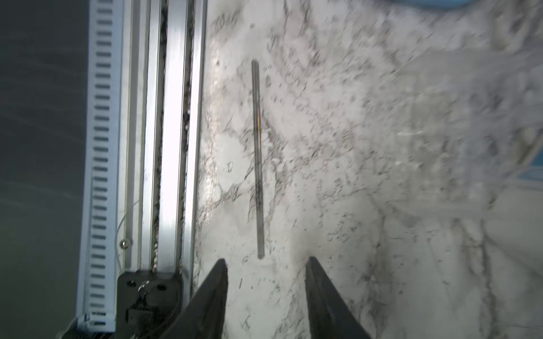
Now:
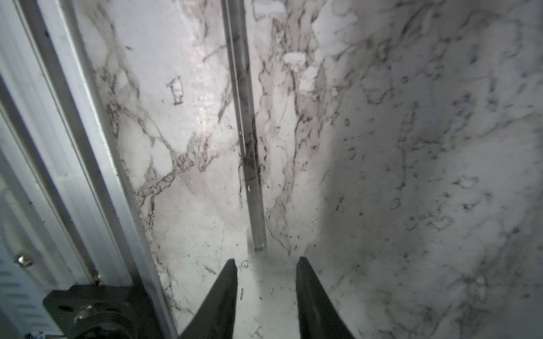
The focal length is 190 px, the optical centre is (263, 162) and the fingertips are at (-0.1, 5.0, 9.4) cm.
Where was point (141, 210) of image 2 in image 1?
[198, 219]
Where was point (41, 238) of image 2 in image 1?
[138, 233]
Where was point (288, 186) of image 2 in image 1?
[271, 212]
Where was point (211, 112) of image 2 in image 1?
[242, 175]
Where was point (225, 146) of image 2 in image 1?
[245, 190]
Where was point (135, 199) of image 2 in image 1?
[197, 213]
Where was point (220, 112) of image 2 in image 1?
[245, 176]
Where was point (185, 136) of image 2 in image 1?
[229, 184]
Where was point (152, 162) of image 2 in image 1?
[211, 195]
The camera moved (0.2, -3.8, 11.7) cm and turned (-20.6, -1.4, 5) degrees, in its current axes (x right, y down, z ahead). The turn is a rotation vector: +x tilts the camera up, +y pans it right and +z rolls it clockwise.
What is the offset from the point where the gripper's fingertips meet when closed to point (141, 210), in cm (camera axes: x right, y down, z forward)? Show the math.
Match in image 1: (198, 219)
Lens distortion: small
Without the rotation = (198, 219) rotated by (20.6, 1.4, -5) degrees = (208, 154)
Shift in x = 208 - 141 = 67 px
Pixels from centre = 208 - 263 = -55 px
Depth = (focal length × move right - pixels from centre × move ahead) / shift = (190 × 0.2 - (-55) × 11.7) / 67 = (38 - (-643.5)) / 67 = 681.5 / 67 = 10.2 cm
Right of the camera ≈ -6.5 cm
Down from the camera ≈ 2.4 cm
Offset = (right, down, depth) - fingertips = (-6.5, 2.4, 10.2) - (-0.1, 5.0, 9.4) = (-6.4, -2.6, 0.8) cm
Between the fingers? no
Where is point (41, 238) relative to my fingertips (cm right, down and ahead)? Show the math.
Match in image 1: (138, 233)
Lens distortion: small
Without the rotation = (138, 233) rotated by (20.6, 1.4, -5) degrees = (156, 171)
Shift in x = 156 - 41 = 115 px
Pixels from centre = 156 - 263 = -107 px
Depth = (focal length × move right - pixels from centre × move ahead) / shift = (190 × 0.2 - (-107) × 11.7) / 115 = (38 - (-1251.9)) / 115 = 1289.9 / 115 = 11.2 cm
Right of the camera ≈ -13.1 cm
Down from the camera ≈ 4.2 cm
Offset = (right, down, depth) - fingertips = (-13.1, 4.2, 11.2) - (-0.1, 5.0, 9.4) = (-13.0, -0.8, 1.8) cm
Between the fingers? no
